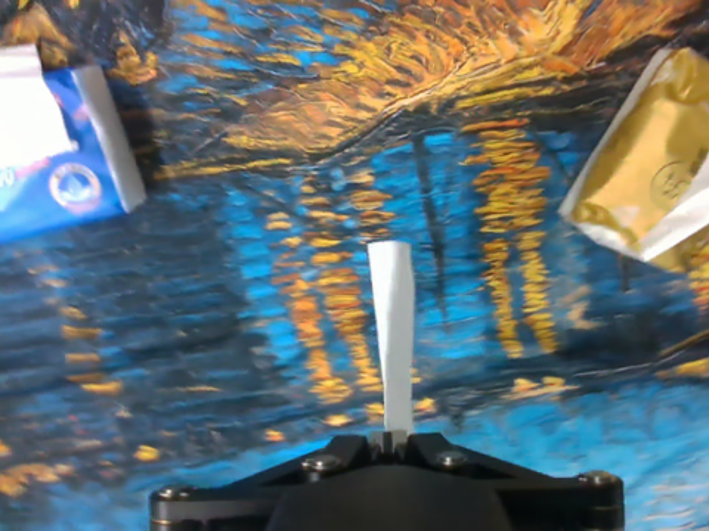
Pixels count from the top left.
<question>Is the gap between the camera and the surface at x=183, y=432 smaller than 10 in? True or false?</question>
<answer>false</answer>
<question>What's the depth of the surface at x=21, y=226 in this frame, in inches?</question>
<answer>approx. 18.1 in</answer>
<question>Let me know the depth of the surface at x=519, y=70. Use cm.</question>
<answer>approx. 46.6 cm</answer>
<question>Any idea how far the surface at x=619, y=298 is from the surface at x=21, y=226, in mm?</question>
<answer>approx. 437 mm</answer>
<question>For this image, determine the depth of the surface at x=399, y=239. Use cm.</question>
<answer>approx. 50.6 cm</answer>
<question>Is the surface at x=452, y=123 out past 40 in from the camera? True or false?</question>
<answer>false</answer>
